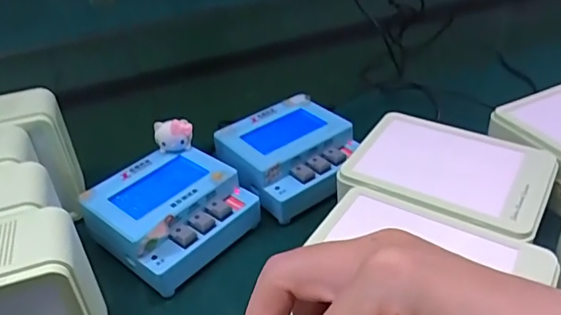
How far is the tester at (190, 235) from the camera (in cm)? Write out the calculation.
Edge pixels: (114, 256), (226, 164)
True size ≈ 11.4 cm
Apparent size = √((226 - 114)² + (256 - 164)²) = 145 px
Focal length ≈ 500 px
Depth = focal length · true size / apparent size = 500 · 11.4 / 145 = 39.3 cm
